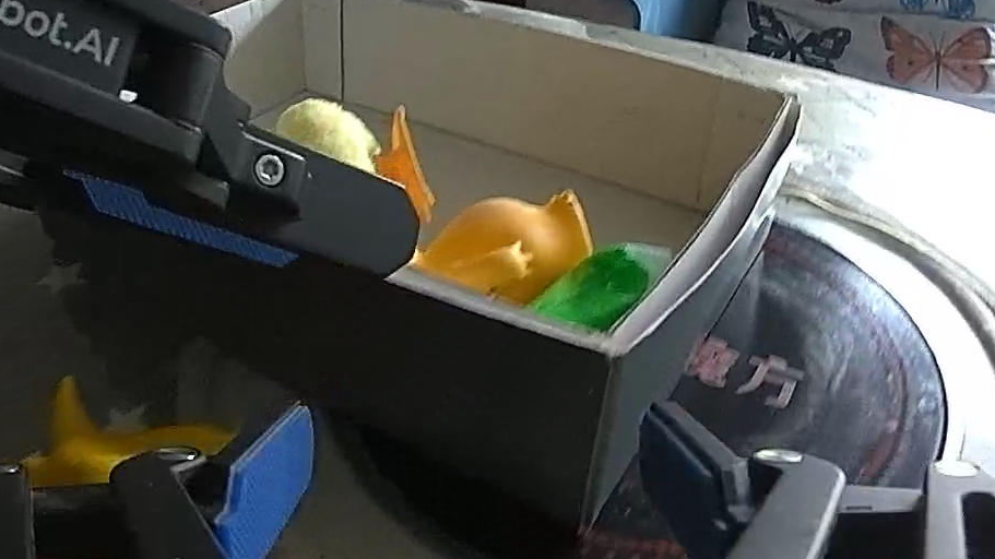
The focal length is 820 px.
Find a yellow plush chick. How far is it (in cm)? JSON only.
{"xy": [344, 131], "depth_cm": 30.0}
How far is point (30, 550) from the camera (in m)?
0.066
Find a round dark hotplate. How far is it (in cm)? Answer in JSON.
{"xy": [812, 363], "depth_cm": 28.2}
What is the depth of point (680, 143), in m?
0.354
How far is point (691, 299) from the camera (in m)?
0.218
